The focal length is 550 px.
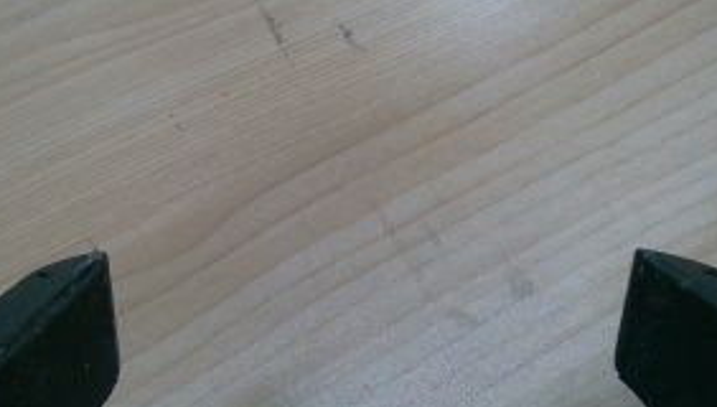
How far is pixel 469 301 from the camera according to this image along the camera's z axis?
13.3cm

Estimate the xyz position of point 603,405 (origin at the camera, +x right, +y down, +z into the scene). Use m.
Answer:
(0.051, 0.043, 0.118)

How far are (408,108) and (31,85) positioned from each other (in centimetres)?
13.5

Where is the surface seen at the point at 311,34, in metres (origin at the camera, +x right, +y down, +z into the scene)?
(-0.016, -0.056, 0.187)

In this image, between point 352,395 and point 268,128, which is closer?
point 352,395

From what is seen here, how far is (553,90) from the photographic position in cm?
16.3

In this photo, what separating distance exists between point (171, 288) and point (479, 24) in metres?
0.123

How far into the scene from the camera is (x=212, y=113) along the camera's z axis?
0.569 feet

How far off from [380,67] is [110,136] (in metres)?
0.089

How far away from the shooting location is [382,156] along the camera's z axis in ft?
0.517

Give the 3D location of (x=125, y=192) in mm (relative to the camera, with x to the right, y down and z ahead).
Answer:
(-70, -4, 161)

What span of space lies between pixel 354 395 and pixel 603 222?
0.242ft

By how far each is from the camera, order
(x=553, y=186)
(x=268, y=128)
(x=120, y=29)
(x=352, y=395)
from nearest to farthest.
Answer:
1. (x=352, y=395)
2. (x=553, y=186)
3. (x=268, y=128)
4. (x=120, y=29)

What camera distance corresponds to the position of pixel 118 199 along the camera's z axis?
6.29 inches

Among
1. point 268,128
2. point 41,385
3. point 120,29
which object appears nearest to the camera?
point 41,385

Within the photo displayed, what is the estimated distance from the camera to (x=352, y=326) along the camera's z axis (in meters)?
0.132

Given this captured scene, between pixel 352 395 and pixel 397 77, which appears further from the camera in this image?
pixel 397 77

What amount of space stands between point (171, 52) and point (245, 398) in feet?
0.408

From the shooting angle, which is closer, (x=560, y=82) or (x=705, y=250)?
(x=705, y=250)

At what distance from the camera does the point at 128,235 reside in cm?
15.3

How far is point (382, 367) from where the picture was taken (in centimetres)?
12.7

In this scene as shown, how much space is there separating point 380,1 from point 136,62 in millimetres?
87

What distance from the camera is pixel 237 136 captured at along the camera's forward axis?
167mm
